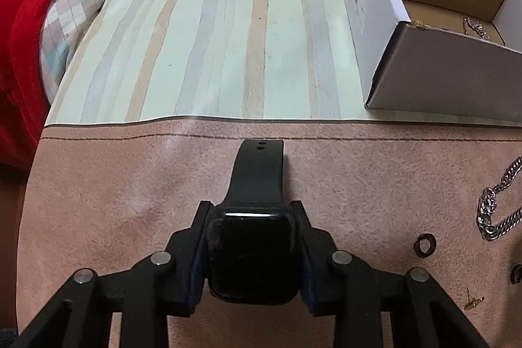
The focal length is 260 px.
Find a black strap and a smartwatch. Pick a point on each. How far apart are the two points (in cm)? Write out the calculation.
Black strap: at (258, 168), depth: about 11.0 cm
Smartwatch: at (253, 245), depth: about 8.4 cm
Gap across the image: about 2.4 cm
Depth gap = 11.0 - 8.4 = 2.6 cm
Distance = sqrt(gap across the image^2 + depth gap^2) = sqrt(2.4^2 + 2.6^2) = 3.5 cm
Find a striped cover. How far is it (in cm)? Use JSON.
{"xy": [217, 25], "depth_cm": 18.8}
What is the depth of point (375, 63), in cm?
11.7
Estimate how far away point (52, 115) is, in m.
0.179
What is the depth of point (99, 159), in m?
0.156
